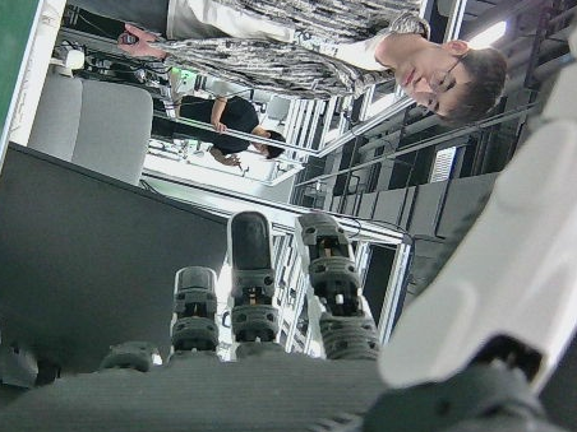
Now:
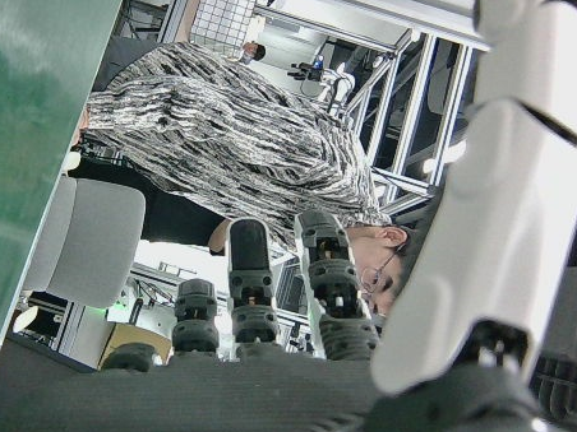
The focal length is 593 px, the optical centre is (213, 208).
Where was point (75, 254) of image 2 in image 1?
[87, 156]
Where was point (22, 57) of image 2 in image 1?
out of view
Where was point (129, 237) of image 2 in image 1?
[139, 138]
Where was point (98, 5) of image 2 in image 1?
out of view
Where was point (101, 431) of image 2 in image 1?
on the gripper
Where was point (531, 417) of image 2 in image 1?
on the gripper
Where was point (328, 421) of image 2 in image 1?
on the gripper
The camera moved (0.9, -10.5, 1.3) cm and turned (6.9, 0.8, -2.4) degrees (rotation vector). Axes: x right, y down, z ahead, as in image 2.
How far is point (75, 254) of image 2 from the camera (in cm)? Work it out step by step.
In image 1: (87, 156)
Lens distortion: small
Without the rotation = (87, 156) rotated by (-6.9, -0.8, 2.4) degrees = (80, 222)
Disparity in y = 222 - 254 = -32 px
Pixels from centre = 222 - 208 = 14 px
Depth = (focal length · move down - pixels from centre · move ahead) / disparity = (593 · (-10.5) - 14 · 1.3) / (-32) = (-6226.5 - 18.2) / (-32) = -6244.7 / (-32) = 195.1 cm
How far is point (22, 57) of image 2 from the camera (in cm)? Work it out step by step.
In image 1: out of view, so can't triangulate
Depth ≈ 19.6 cm
